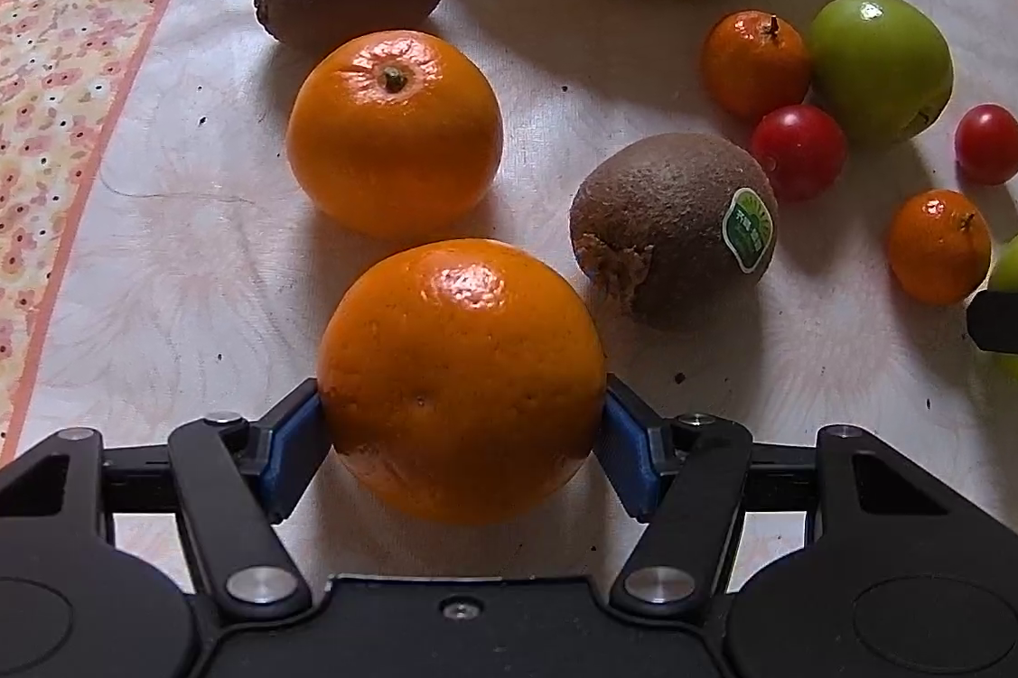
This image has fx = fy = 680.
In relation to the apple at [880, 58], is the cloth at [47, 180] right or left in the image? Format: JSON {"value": "left"}
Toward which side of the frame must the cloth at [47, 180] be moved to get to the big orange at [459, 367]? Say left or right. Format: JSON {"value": "right"}
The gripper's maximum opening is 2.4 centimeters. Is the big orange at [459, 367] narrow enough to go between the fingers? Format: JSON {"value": false}
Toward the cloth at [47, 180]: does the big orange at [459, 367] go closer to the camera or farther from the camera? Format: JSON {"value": "farther"}
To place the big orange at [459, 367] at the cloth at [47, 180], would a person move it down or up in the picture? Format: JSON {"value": "up"}
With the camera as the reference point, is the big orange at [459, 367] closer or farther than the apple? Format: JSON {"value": "closer"}
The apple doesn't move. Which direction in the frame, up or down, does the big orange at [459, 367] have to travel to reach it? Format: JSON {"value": "up"}
